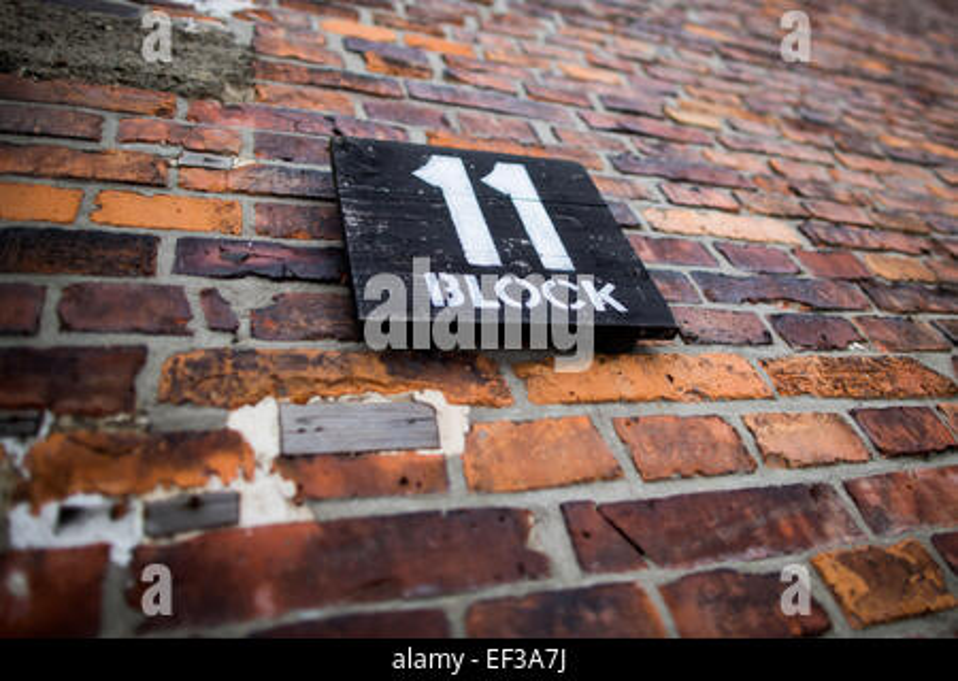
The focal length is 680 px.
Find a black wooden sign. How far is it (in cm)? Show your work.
Pixel: (486, 247)
Edges: (341, 205), (665, 303)
Span in pixels = √((665 - 341)² + (303 - 205)²) = 338 px
Actual span ≈ 26.6 cm
Distance = focal length · actual span / span in pixels = 680 · 26.6 / 338 = 53.5 cm
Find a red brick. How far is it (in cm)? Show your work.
Pixel: (341, 565)
Edges: (128, 594), (541, 556)
Span in pixels = √((541 - 128)² + (594 - 556)²) = 415 px
Actual span ≈ 23.8 cm
Distance = focal length · actual span / span in pixels = 680 · 23.8 / 415 = 39.0 cm
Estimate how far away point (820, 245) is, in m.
0.738
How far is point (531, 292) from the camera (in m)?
0.507
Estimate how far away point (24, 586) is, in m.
0.350
